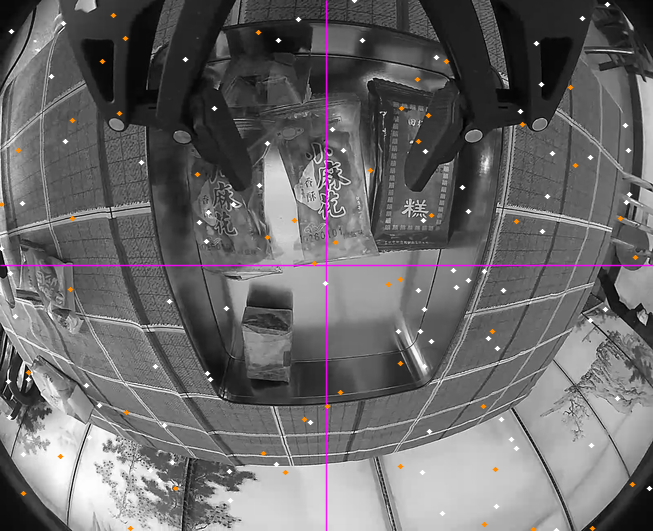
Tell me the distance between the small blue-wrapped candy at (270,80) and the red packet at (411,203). 4.1 in
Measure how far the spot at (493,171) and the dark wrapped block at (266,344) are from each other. 7.0 in
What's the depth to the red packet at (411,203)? 5.7 in
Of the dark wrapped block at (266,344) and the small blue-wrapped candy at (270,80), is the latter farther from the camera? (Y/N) N
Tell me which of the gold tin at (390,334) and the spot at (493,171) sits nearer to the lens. the spot at (493,171)
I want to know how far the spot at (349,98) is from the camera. 4.7 in
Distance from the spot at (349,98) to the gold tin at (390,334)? 7.4 in
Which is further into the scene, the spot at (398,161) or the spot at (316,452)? the spot at (316,452)
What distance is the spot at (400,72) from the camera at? 4.8 in
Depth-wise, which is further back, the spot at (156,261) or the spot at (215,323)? the spot at (215,323)
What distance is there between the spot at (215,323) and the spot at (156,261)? 2.7 in
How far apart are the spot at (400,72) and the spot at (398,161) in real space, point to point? 2.4 in
